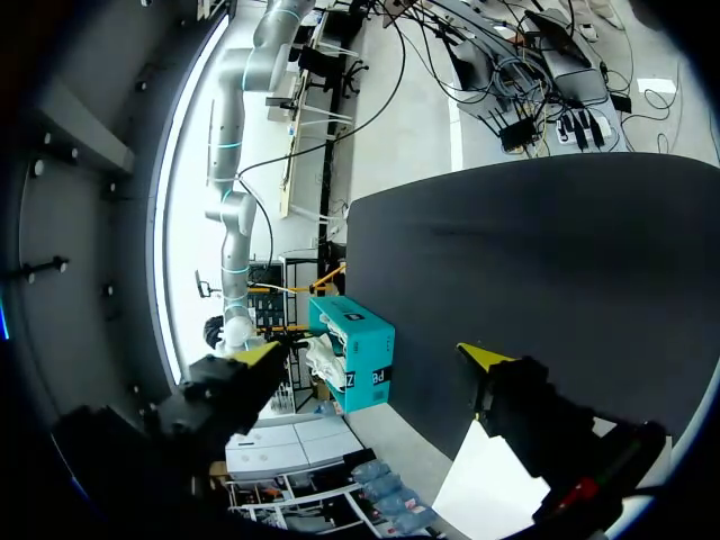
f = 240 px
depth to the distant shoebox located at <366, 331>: 0.64 m
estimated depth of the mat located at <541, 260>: 0.31 m
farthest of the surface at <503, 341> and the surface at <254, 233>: the surface at <254, 233>
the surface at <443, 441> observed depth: 0.47 m
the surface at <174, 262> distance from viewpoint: 2.49 m
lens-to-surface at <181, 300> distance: 2.58 m
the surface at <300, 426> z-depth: 2.77 m
